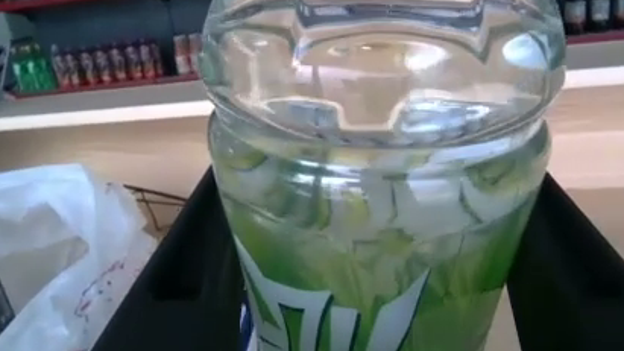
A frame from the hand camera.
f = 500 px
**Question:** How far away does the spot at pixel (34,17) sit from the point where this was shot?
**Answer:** The spot at pixel (34,17) sits 7.5 ft from the camera.

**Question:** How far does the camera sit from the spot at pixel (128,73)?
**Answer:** From the viewpoint of this photo, the spot at pixel (128,73) is 7.1 ft away.

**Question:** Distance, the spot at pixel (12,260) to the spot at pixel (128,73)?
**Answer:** A straight line from the spot at pixel (12,260) to the spot at pixel (128,73) would be 5.7 ft long.

